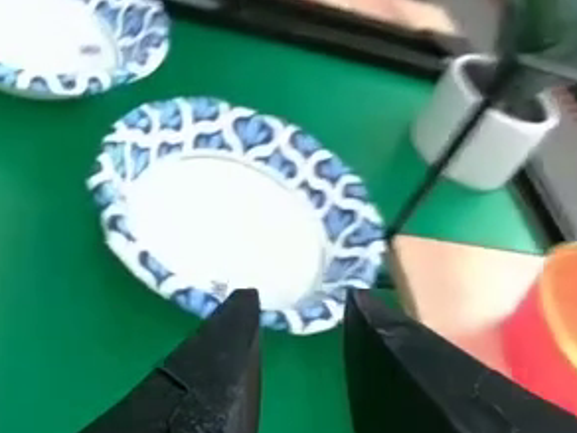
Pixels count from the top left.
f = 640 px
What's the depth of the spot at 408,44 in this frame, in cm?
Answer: 67.5 cm
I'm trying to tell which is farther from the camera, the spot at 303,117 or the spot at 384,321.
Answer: the spot at 303,117
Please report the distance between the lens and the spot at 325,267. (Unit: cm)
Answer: 40.8 cm
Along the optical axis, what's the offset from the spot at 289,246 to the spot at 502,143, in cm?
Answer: 11.1 cm
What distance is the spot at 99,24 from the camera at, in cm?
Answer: 49.8 cm
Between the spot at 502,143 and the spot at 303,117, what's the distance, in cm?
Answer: 16.1 cm
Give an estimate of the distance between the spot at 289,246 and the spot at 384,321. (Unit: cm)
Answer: 32.2 cm
